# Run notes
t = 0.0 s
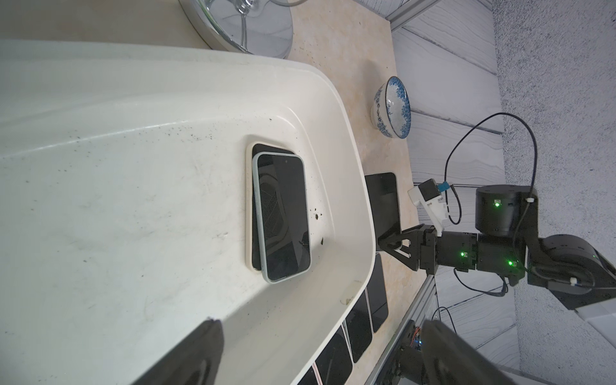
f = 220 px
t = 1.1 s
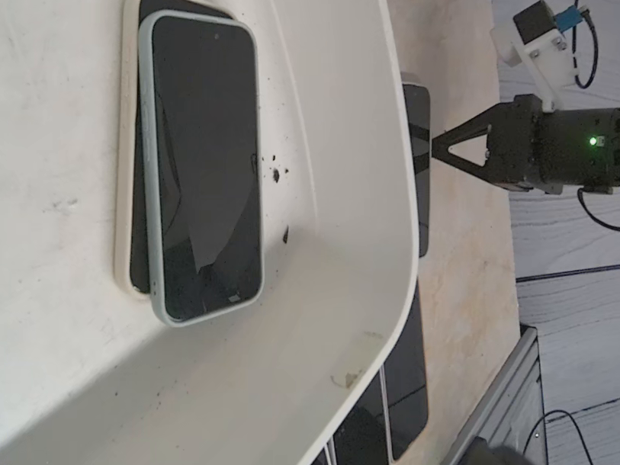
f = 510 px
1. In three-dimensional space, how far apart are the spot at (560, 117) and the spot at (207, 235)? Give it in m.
~0.286 m
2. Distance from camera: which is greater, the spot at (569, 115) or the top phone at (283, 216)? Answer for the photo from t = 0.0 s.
The spot at (569, 115)
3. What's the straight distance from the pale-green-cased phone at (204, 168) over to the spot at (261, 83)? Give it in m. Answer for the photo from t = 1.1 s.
~0.088 m
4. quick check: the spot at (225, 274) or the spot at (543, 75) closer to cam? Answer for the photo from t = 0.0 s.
The spot at (225, 274)
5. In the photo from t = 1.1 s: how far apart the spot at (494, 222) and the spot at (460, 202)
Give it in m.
~0.105 m
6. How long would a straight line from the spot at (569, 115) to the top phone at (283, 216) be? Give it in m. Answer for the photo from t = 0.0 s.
~0.653 m
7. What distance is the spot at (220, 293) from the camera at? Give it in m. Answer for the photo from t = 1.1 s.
~0.280 m
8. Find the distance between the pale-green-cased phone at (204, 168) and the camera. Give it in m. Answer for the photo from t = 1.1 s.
~0.264 m
